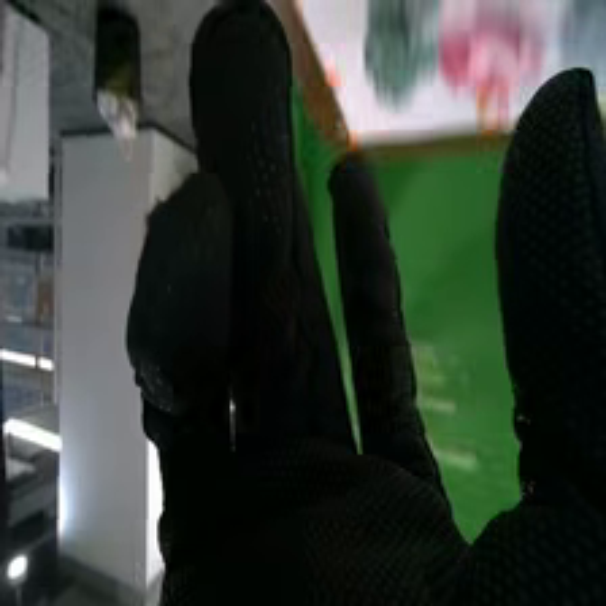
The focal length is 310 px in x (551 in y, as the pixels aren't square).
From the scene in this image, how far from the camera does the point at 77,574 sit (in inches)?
107.45

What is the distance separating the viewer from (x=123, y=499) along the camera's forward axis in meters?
2.65

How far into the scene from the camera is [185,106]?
7.726 feet

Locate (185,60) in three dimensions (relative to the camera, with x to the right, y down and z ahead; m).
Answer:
(-0.781, -0.874, 1.966)

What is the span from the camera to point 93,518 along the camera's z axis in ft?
8.86

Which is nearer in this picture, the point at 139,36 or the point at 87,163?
the point at 139,36

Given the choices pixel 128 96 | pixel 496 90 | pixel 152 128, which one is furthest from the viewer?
pixel 152 128

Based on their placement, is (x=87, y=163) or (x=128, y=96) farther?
(x=87, y=163)

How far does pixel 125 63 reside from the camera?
64.23 inches

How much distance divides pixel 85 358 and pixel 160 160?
1210mm

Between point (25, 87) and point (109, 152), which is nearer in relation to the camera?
point (25, 87)

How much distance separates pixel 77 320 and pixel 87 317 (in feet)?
0.38

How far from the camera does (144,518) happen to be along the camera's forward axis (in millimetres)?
2623

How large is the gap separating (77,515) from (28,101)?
2.10 m

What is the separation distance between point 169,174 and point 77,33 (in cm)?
98.6

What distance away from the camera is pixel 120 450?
2.66 meters

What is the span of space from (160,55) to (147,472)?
1893 millimetres

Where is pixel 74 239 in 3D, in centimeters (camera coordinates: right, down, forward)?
(-208.8, -31.1, 273.1)

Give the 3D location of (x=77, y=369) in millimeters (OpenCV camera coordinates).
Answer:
(-2060, 347, 2726)

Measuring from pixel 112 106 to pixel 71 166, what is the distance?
1561mm

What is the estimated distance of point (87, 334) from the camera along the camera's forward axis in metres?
2.71

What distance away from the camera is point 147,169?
8.513 ft

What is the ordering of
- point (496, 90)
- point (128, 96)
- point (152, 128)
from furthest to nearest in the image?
1. point (152, 128)
2. point (128, 96)
3. point (496, 90)
